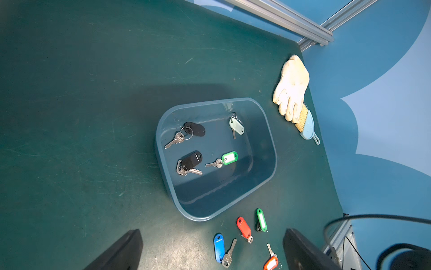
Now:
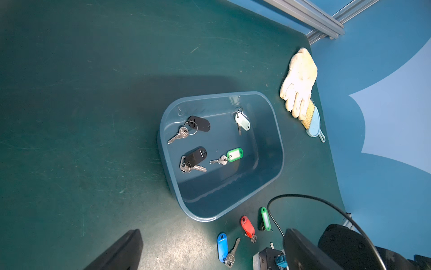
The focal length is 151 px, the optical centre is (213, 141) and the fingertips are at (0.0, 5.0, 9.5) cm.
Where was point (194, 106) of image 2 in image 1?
[189, 113]
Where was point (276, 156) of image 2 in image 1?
[270, 159]
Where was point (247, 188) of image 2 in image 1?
[241, 189]
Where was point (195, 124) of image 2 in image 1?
[191, 129]
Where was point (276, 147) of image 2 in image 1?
[270, 150]
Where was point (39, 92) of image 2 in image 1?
[45, 103]
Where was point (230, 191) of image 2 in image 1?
[225, 192]
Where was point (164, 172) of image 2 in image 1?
[161, 175]
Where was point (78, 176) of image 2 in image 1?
[81, 180]
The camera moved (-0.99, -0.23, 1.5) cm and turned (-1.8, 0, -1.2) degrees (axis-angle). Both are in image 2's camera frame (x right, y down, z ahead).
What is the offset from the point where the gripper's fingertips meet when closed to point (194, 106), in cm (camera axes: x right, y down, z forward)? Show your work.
In image 1: (189, 113)
Lens distortion: small
Without the rotation = (189, 113) rotated by (1.8, 0, 1.2) degrees = (189, 108)
Parallax in x = 189 − 194 = -5 px, too small to triangulate
Depth by eye ≈ 24.2 cm
Right of the camera ≈ -3.1 cm
Down from the camera ≈ -5.3 cm
From the fingertips = (right, down, depth) − fingertips = (-3.1, -5.3, 24.2) − (0.0, 5.0, 9.5) = (-3.1, -10.3, 14.7) cm
Between the fingers? no
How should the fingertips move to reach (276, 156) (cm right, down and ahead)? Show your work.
In image 1: (270, 159)
Lens distortion: small
Without the rotation = (270, 159) rotated by (1.8, 0, 1.2) degrees = (269, 155)
Parallax in x = 269 − 276 = -7 px, too small to triangulate
Depth by eye ≈ 32.7 cm
Right of the camera ≈ 13.7 cm
Down from the camera ≈ 3.0 cm
From the fingertips = (right, down, depth) − fingertips = (13.7, 3.0, 32.7) − (0.0, 5.0, 9.5) = (13.7, -2.0, 23.2) cm
Between the fingers? no
